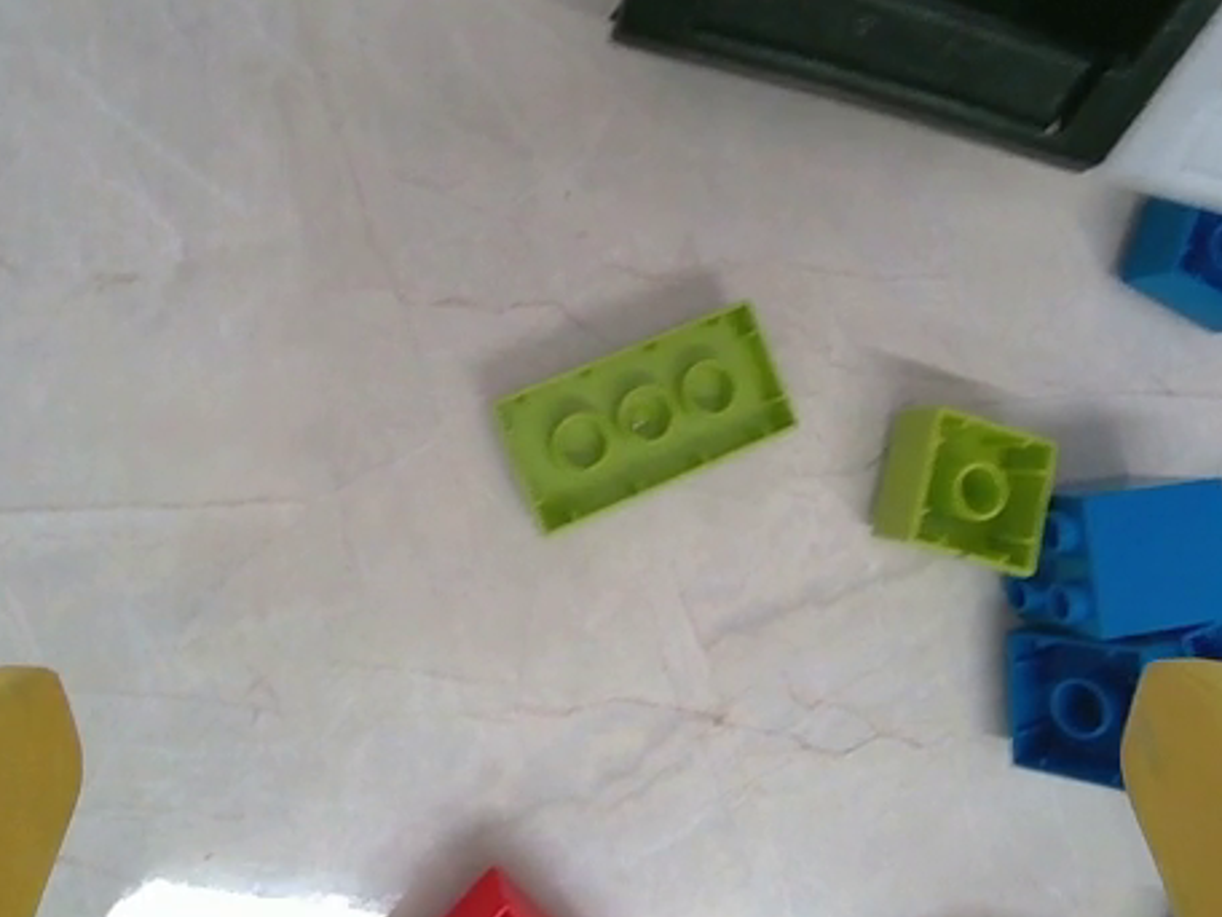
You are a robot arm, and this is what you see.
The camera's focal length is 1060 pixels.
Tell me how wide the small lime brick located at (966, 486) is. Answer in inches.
1.5
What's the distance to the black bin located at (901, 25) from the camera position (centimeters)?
22.3
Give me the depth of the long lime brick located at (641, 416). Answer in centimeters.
23.9
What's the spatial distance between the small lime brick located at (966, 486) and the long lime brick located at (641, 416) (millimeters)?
78
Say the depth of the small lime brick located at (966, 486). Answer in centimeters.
24.5
